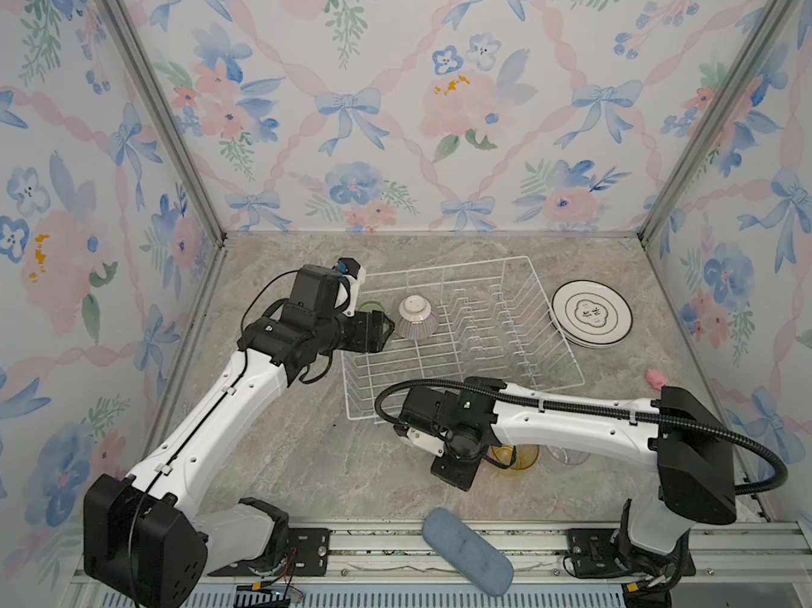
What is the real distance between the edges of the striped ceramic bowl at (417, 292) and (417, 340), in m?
0.104
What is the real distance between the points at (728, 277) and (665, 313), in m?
0.155
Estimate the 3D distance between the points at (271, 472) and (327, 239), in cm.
61.0
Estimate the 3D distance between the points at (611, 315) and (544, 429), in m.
0.619
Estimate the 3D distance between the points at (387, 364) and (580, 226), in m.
0.685
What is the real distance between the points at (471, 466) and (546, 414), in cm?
23.3
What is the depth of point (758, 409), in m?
0.877
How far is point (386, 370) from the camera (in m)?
0.971
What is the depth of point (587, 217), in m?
1.225
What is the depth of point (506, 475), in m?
0.840
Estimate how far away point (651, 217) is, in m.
1.212
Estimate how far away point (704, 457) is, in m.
0.480
